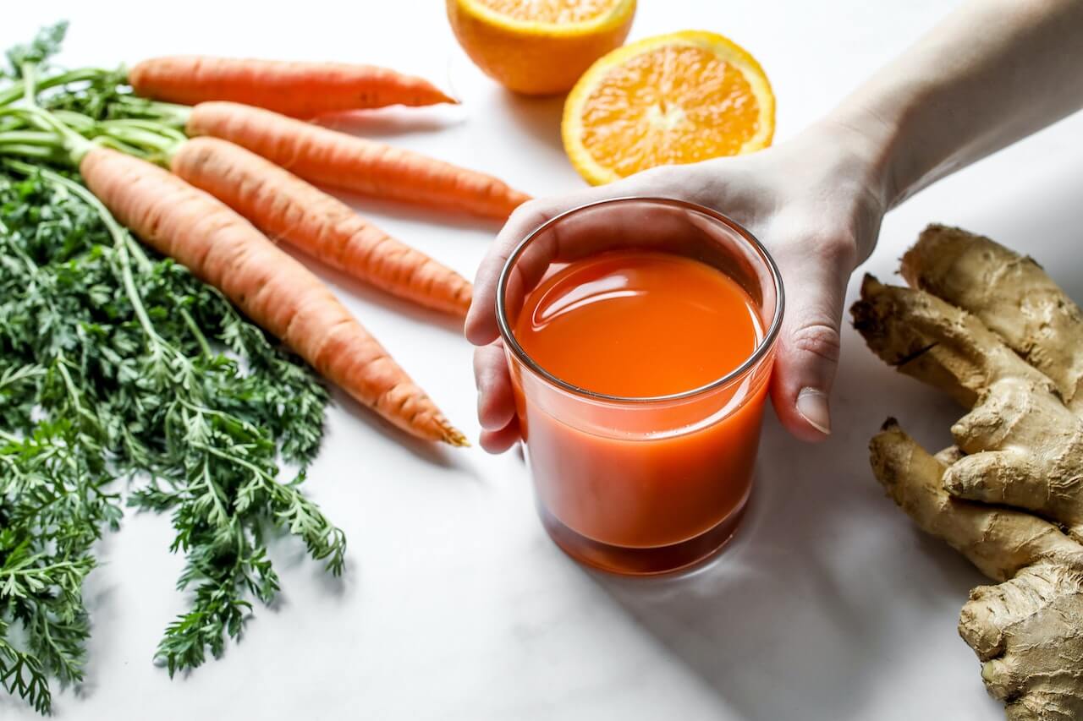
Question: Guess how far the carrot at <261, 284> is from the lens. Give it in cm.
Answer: 49.9 centimetres

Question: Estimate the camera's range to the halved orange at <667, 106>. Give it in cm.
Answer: 52.3 centimetres

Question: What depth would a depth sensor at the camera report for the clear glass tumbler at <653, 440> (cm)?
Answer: 37.8 centimetres

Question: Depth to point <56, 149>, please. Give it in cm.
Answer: 54.6 centimetres

